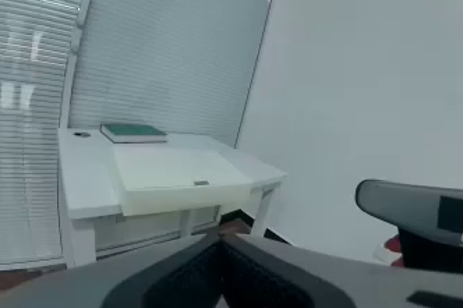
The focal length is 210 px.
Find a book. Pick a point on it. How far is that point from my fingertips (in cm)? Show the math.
Where the fingertips would meet: pixel (236, 228), depth ≈ 11.0 cm
Book: pixel (115, 131), depth ≈ 80.5 cm
Forward = object depth − fingertip depth = 80.5 − 11.0 = 69.5 cm
Right of the fingertips ≈ -44.3 cm
Down from the fingertips ≈ -5.4 cm
Straight-line distance = √(forward² + right² + down²) = √(69.5² + (-44.3)² + (-5.4)²) = 82.6 cm
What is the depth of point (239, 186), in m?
0.524
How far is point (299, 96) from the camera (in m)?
1.266
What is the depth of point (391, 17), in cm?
92.0
